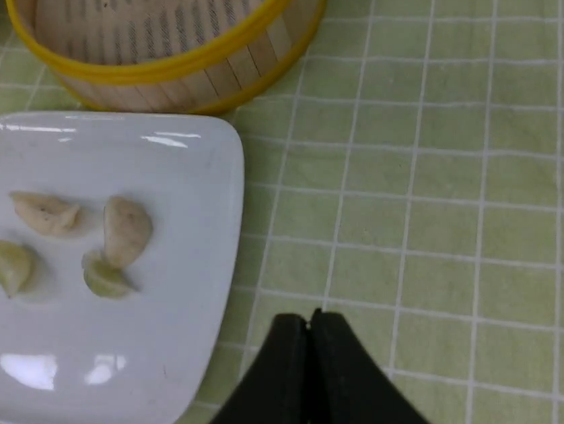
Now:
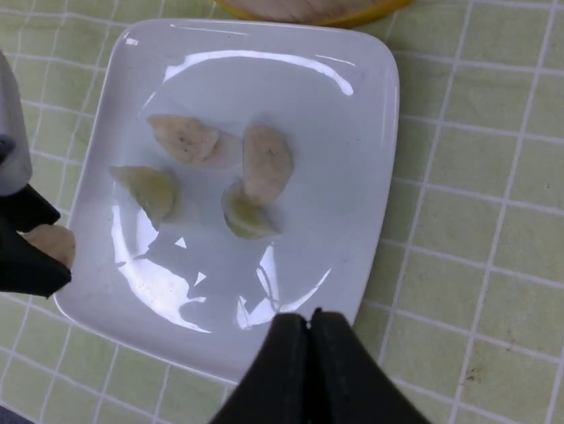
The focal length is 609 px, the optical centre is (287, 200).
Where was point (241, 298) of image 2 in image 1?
[99, 355]
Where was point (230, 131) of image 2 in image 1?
[90, 205]
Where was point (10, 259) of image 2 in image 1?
moved
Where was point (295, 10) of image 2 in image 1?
[153, 101]
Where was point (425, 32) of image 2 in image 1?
[263, 120]
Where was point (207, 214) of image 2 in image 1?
[66, 280]
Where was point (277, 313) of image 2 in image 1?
[136, 365]
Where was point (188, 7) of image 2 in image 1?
[54, 107]
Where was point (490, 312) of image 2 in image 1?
hidden
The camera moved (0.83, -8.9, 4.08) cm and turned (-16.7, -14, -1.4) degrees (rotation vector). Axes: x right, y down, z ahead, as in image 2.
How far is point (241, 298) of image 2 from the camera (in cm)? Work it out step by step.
In image 1: (99, 355)
Lens distortion: small
With the camera's turn undone = (99, 355) rotated by (16.7, 14, 1.4) degrees = (256, 168)
Parallax in y = 168 - 298 = -130 px
Pixels from centre = 168 - 200 = -32 px
Depth = (focal length * move down - pixels from centre * move ahead) / parallax = (609 * (-8.9) - (-32) * 4.08) / (-130) = (-5420.1 - (-130.56)) / (-130) = -5289.54 / (-130) = 40.7 cm
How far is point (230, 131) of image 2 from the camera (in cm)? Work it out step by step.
In image 1: (90, 205)
Lens distortion: small
With the camera's turn undone = (90, 205) rotated by (16.7, 14, 1.4) degrees = (244, 23)
Parallax in y = 23 - 131 = -108 px
Pixels from centre = 23 - 200 = -177 px
Depth = (focal length * move down - pixels from centre * move ahead) / parallax = (609 * (-8.9) - (-177) * 4.08) / (-108) = (-5420.1 - (-722.16)) / (-108) = -4697.94 / (-108) = 43.5 cm
